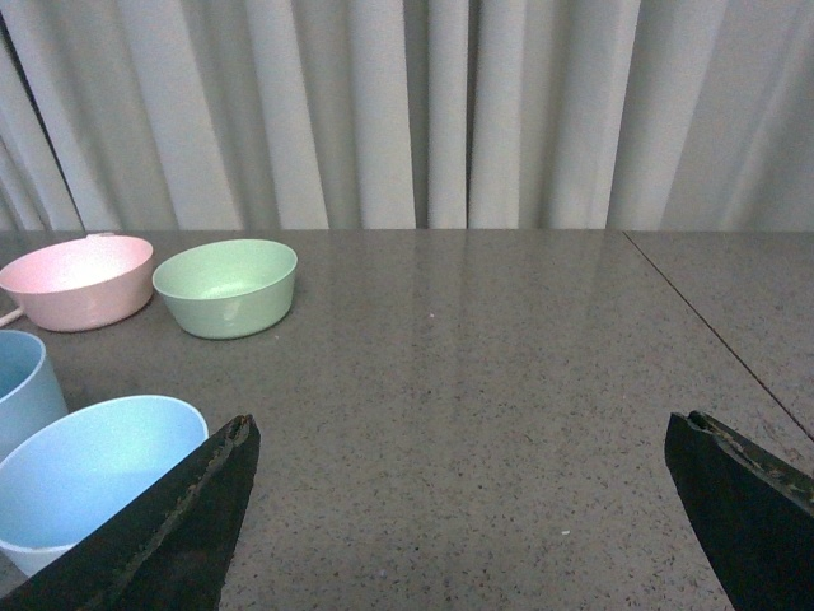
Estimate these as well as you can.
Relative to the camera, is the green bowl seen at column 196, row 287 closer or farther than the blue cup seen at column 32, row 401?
farther
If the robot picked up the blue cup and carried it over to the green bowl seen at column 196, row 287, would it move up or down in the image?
up
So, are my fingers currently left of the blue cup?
no
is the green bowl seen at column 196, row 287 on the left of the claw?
yes
